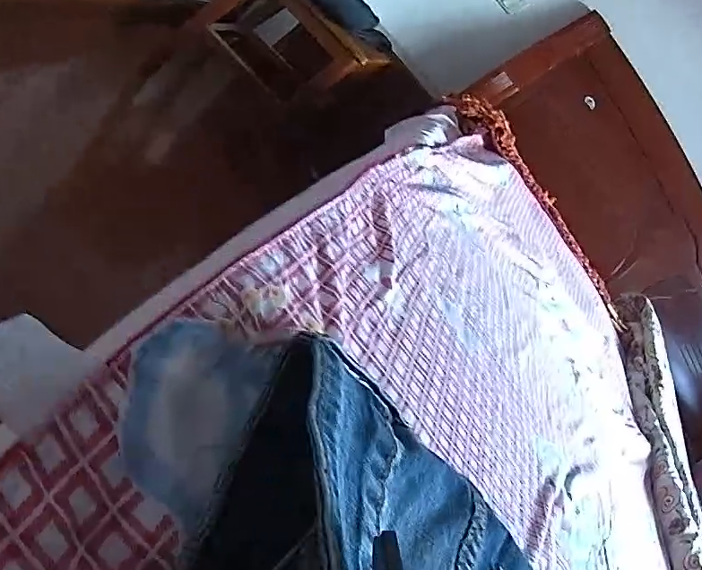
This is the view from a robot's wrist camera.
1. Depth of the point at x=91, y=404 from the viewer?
14.1 centimetres
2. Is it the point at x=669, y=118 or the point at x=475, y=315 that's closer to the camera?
The point at x=475, y=315
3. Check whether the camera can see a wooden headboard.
Yes
